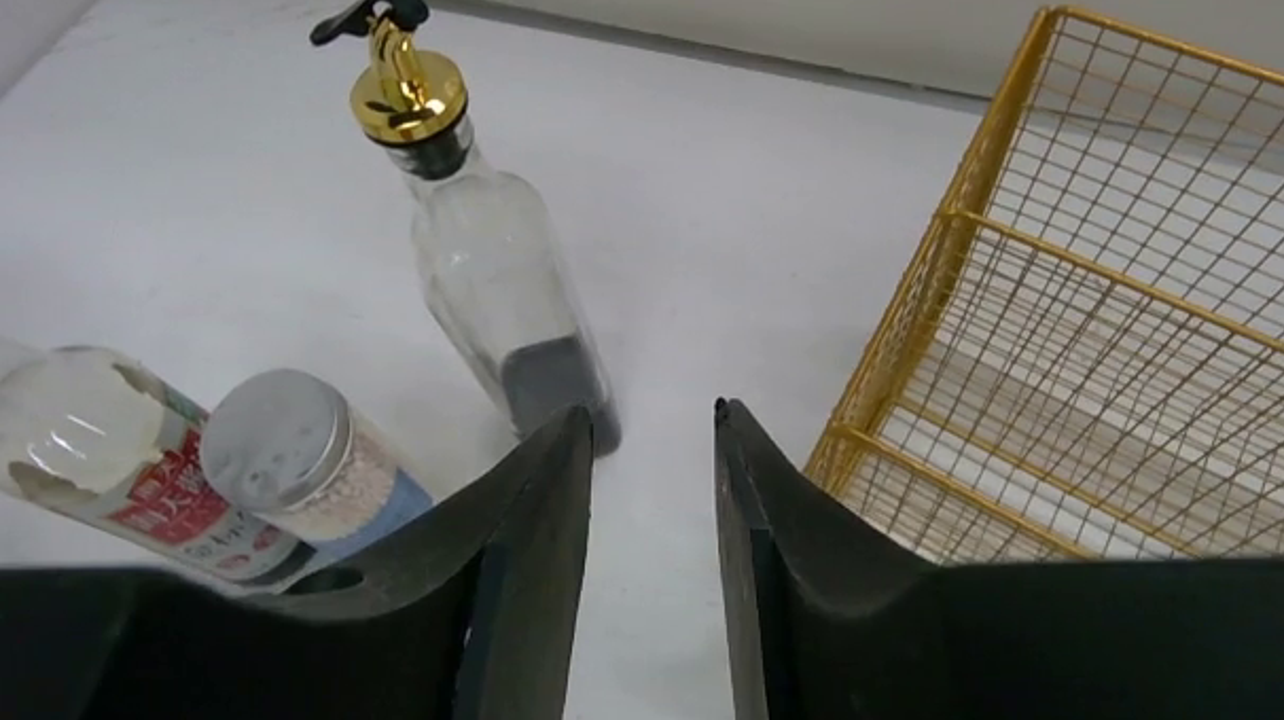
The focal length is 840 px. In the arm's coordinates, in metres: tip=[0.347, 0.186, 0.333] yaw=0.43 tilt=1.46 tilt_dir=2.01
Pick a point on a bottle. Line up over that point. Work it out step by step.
Bottle: at (492, 272)
Spot straight below the gripper: (731, 701)
Gap right in the image ≈ -0.077 m
Gap up in the image ≈ 0.121 m
Image right, in the arm's axes = (cos(yaw), sin(yaw)) = (cos(0.43), sin(0.43)) = (0.909, 0.417)
Image up, in the arm's axes = (-sin(yaw), cos(yaw)) = (-0.417, 0.909)
Move = gap right · image right + gap up · image up = -0.077 · (0.909, 0.417) + 0.121 · (-0.417, 0.909) = (-0.120, 0.078) m
Goal = tip + move = (0.347, 0.186) + (-0.120, 0.078) = (0.227, 0.264) m
Distance to move = √((-0.120)² + 0.078²) = 0.143 m
Already lined up (within 0.02 m)? 0.143 ≥ 0.02, so no
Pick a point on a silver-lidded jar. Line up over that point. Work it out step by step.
Silver-lidded jar: at (289, 452)
Spot straight below the gripper: (731, 701)
Gap right in the image ≈ -0.164 m
Gap up in the image ≈ 0.069 m
Image right, in the arm's axes = (cos(yaw), sin(yaw)) = (cos(0.43), sin(0.43)) = (0.909, 0.417)
Image up, in the arm's axes = (-sin(yaw), cos(yaw)) = (-0.417, 0.909)
Move = gap right · image right + gap up · image up = -0.164 · (0.909, 0.417) + 0.069 · (-0.417, 0.909) = (-0.178, -0.006) m
Goal = tip + move = (0.347, 0.186) + (-0.178, -0.006) = (0.169, 0.180) m
Distance to move = √((-0.178)² + (-0.006)²) = 0.178 m
Already lined up (within 0.02 m)? 0.178 ≥ 0.02, so no
